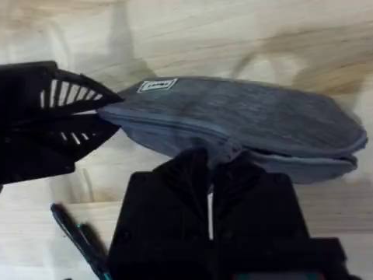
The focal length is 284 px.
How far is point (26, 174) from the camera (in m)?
0.217
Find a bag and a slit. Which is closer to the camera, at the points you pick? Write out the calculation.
Bag: pixel (267, 117), depth ≈ 21.5 cm
Slit: pixel (305, 156), depth ≈ 19.4 cm
Compare the depths: 19.4 < 21.5
Closer to the camera: slit
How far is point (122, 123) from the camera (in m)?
0.230
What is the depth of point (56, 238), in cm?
39.0
